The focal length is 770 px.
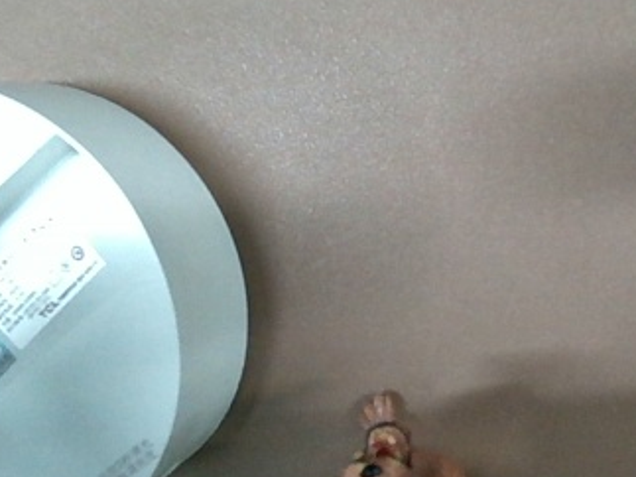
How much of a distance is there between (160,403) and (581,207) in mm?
108

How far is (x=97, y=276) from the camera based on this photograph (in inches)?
7.47

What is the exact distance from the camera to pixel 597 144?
0.568ft

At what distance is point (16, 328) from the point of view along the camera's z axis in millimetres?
203

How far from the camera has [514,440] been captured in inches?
7.47

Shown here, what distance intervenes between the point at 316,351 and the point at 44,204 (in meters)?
0.07

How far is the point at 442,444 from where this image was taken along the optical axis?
0.20m

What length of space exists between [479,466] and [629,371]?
0.05 m

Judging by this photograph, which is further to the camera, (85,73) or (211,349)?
(85,73)

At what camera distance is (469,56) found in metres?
0.18

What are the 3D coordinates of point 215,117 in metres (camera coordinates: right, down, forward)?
(-0.025, -0.031, 0.204)

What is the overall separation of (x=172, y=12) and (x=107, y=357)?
0.284 ft

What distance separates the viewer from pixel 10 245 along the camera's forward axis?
198 mm

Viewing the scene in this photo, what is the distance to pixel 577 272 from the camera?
0.18 metres

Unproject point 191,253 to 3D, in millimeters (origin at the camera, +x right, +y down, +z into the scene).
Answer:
(-29, 4, 187)

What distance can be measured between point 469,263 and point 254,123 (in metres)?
0.07

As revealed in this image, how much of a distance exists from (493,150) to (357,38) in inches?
1.67

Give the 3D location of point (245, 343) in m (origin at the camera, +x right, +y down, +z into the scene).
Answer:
(-0.019, 0.028, 0.207)

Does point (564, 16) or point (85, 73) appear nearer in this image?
point (564, 16)

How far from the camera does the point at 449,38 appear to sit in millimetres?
181

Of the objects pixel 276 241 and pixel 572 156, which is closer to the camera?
pixel 572 156
